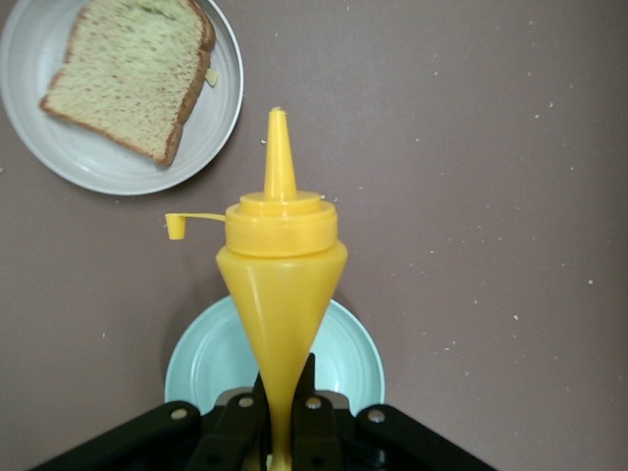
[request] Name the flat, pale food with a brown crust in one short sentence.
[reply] It is a slice of bread.
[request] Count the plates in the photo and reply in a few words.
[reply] Two plates
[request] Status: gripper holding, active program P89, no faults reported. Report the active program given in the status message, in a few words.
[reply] Program P89
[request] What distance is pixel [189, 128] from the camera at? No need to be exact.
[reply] ~35 cm
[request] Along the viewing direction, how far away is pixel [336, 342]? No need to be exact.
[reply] ~36 cm
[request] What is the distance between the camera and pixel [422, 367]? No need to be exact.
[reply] ~38 cm
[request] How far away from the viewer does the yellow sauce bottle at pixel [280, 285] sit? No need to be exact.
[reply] ~11 cm
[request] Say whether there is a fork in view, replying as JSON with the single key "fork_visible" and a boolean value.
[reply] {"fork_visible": false}
